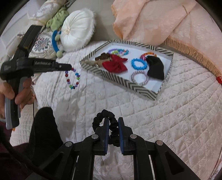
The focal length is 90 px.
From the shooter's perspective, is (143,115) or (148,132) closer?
(148,132)

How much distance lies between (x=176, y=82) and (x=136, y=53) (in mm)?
210

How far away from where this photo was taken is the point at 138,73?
0.259 meters

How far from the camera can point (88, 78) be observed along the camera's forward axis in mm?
306

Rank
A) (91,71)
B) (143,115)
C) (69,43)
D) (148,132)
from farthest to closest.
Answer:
(69,43), (91,71), (143,115), (148,132)

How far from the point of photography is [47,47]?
495mm

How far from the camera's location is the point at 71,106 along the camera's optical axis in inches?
9.90

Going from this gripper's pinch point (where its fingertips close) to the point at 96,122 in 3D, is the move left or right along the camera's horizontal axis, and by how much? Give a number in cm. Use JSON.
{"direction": "left", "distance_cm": 2.6}

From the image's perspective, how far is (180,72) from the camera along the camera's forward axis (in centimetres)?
22.6

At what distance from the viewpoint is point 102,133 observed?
8.4 centimetres

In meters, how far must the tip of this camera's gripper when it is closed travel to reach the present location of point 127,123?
0.073

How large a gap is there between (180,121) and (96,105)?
0.227m

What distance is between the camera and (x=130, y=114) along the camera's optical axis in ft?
0.653

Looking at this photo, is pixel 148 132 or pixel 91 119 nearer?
pixel 148 132

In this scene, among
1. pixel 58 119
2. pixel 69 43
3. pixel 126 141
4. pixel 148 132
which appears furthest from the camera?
pixel 69 43

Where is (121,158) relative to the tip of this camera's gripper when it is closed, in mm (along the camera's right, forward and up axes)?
(20, 19, -91)

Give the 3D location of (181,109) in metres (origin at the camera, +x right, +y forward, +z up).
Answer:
(0.182, 0.169, -0.029)

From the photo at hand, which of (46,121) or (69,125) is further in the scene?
(46,121)

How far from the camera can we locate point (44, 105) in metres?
0.343

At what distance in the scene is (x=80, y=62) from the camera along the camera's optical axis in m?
0.326

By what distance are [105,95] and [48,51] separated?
2.363ft

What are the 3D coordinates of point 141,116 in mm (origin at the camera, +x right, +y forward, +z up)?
(69, 189, -43)

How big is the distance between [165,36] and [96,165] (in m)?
0.521

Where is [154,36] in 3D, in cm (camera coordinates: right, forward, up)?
(20.5, 28.9, 29.7)

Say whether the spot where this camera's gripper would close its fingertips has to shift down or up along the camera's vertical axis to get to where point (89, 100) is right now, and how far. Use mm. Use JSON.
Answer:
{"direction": "up", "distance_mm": 30}

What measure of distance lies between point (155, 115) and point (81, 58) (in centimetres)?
44.8

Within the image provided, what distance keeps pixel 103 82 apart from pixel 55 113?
0.204 m
